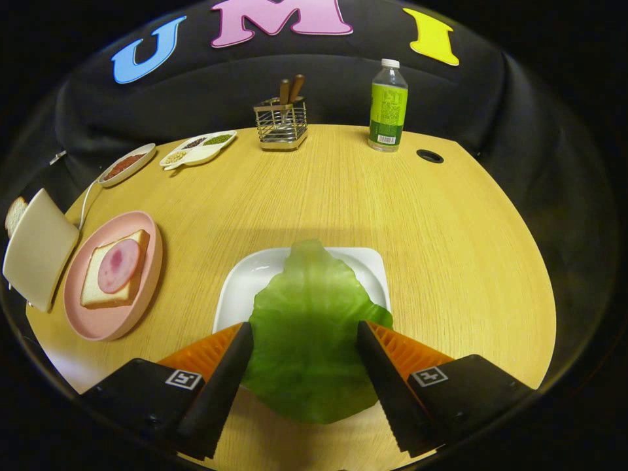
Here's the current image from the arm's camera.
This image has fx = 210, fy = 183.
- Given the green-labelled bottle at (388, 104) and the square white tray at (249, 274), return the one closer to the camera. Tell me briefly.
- Closer: the square white tray
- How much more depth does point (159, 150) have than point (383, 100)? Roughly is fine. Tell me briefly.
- Around 23 cm, I think.
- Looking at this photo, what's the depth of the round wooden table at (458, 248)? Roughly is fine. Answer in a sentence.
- That's 20 cm.
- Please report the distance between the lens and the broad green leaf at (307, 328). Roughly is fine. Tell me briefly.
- Roughly 13 cm.
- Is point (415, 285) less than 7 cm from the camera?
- no
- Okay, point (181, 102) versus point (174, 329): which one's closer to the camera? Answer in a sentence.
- Point (174, 329) is the nearer one.
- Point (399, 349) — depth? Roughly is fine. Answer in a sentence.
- Its depth is about 10 cm.
